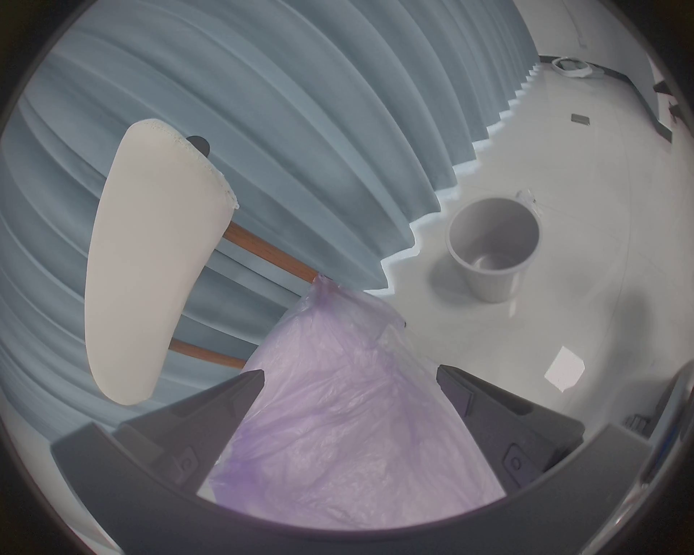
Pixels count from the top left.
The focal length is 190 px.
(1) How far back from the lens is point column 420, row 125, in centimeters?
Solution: about 51.7 cm
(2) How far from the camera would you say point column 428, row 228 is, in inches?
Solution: about 29.9 in
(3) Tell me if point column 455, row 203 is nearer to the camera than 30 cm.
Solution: no
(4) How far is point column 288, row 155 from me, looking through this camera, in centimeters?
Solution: about 43.0 cm
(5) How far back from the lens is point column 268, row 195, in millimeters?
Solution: about 375 mm
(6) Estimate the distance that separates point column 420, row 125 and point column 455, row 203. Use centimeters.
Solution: about 35.9 cm
